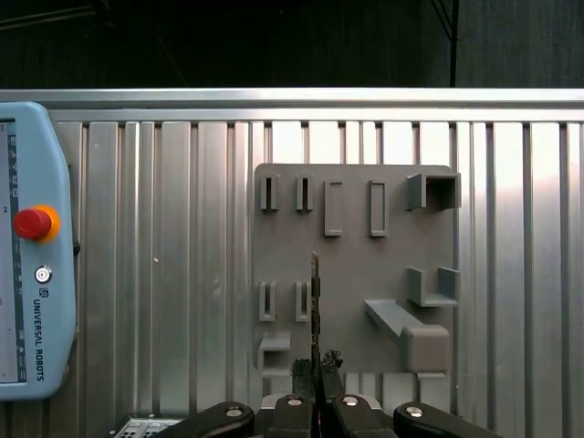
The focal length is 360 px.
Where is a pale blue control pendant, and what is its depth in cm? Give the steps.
Pixel: (28, 302)
Opposite edges: (37, 104), (37, 398)
Apparent span = 398 - 104 = 294 px
Real span ~ 28.8 cm
Distance = focal length * real span / apparent span = 360 * 28.8 / 294 = 35.3 cm
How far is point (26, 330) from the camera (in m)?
0.349
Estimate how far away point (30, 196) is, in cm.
34.8
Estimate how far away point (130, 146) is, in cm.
38.6
